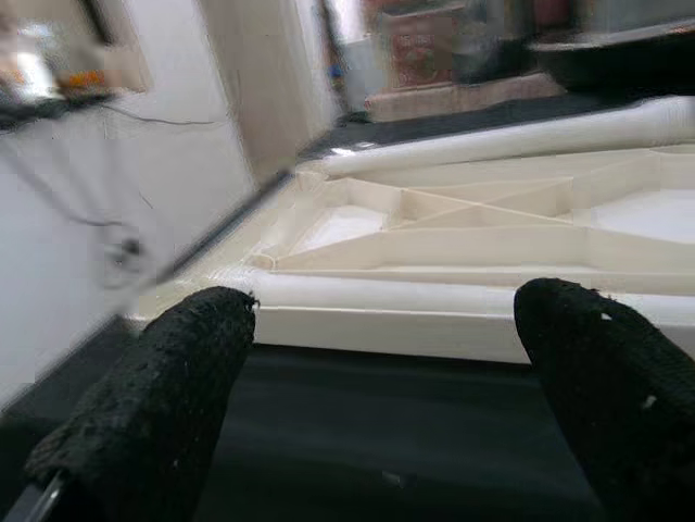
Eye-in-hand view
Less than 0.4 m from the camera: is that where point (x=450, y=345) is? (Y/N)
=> Y
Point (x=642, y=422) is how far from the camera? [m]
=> about 0.064 m
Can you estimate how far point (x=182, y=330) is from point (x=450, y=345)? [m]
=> about 0.221 m
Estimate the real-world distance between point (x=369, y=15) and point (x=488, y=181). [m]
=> about 0.884 m
